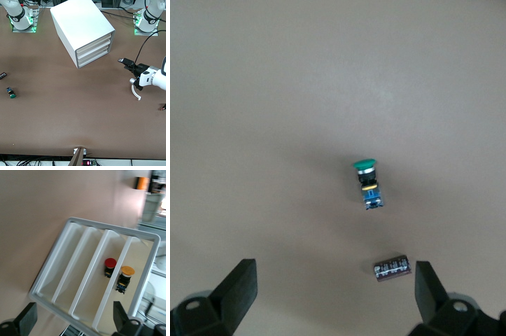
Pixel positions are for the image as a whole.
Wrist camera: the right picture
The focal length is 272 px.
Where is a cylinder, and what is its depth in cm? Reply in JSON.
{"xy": [392, 269], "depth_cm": 47.0}
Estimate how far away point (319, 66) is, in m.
0.446
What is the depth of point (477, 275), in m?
0.484
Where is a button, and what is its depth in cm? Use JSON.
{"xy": [369, 183], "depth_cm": 44.1}
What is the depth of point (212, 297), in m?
0.115
